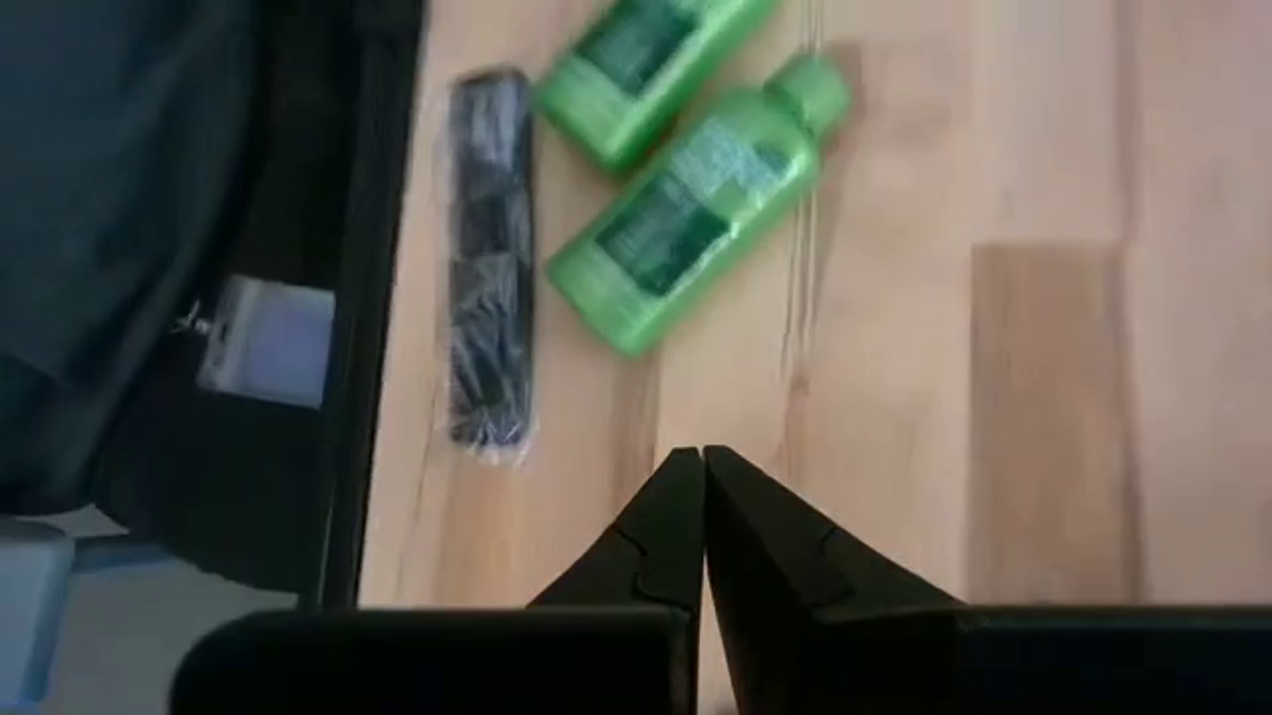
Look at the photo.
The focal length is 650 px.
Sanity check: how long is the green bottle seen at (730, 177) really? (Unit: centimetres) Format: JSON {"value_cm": 10.0}
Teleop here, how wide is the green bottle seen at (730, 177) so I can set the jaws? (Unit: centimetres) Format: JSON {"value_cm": 3.6}
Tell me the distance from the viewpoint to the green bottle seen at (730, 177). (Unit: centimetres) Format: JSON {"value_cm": 17.6}
